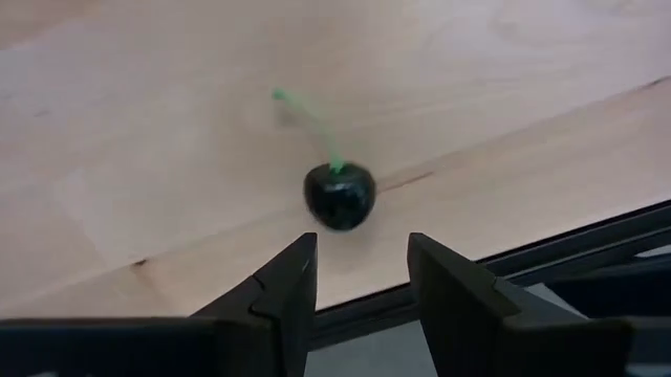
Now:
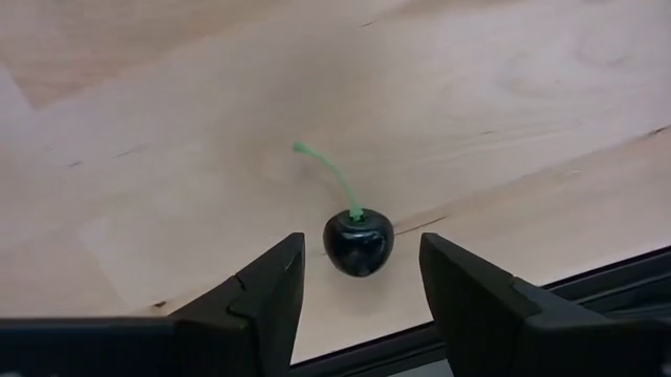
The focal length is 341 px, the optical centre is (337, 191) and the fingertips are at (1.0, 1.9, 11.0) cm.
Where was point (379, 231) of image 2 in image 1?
[361, 184]
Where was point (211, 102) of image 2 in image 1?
[187, 48]
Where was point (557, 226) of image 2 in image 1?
[551, 181]
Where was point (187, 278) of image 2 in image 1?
[168, 235]
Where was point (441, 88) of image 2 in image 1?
[430, 36]
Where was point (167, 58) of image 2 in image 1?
out of view
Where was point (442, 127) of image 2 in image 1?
[430, 78]
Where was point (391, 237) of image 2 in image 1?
[373, 191]
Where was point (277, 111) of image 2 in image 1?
[257, 58]
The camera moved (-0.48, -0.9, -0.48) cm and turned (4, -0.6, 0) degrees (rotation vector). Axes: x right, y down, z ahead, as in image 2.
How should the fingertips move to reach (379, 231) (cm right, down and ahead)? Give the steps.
Match in image 1: (361, 184)
Lens distortion: small
With the camera's turn undone = (361, 184) rotated by (-4, 0.6, 0) degrees = (365, 208)
Disparity in y = 208 − 231 = -23 px
Pixels from centre = 208 − 191 = 17 px
Depth = (focal length × move down − pixels from centre × move ahead) ÷ disparity = (341 × (-0.9) − 17 × (-0.48)) ÷ (-23) = (-306.9 − (-8.16)) ÷ (-23) = -298.74 ÷ (-23) = 13.0 cm
Right of the camera = (x − centre x) × depth ÷ focal length = (379 − 337) × 13.0 ÷ 341 = 1.6 cm
Down from the camera = (y − centre y) × depth ÷ focal length = (231 − 191) × 13.0 ÷ 341 = 1.5 cm
From the fingertips = (right, down, depth) − fingertips = (1.6, 1.5, 13.0) − (1.0, 1.9, 11.0) = (0.6, -0.4, 2.0) cm
Between the fingers? no
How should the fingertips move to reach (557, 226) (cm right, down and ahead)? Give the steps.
Match in image 1: (551, 181)
Lens distortion: small
With the camera's turn undone = (551, 181) rotated by (-4, 0.6, 0) degrees = (556, 205)
Disparity in y = 205 − 226 = -21 px
Pixels from centre = 205 − 191 = 14 px
Depth = (focal length × move down − pixels from centre × move ahead) ÷ disparity = (341 × (-0.9) − 14 × (-0.48)) ÷ (-21) = (-306.9 − (-6.72)) ÷ (-21) = -300.18 ÷ (-21) = 14.3 cm
Right of the camera = (x − centre x) × depth ÷ focal length = (557 − 337) × 14.3 ÷ 341 = 9.2 cm
Down from the camera = (y − centre y) × depth ÷ focal length = (226 − 191) × 14.3 ÷ 341 = 1.5 cm
From the fingertips = (right, down, depth) − fingertips = (9.2, 1.5, 14.3) − (1.0, 1.9, 11.0) = (8.2, -0.4, 3.3) cm
Between the fingers? no
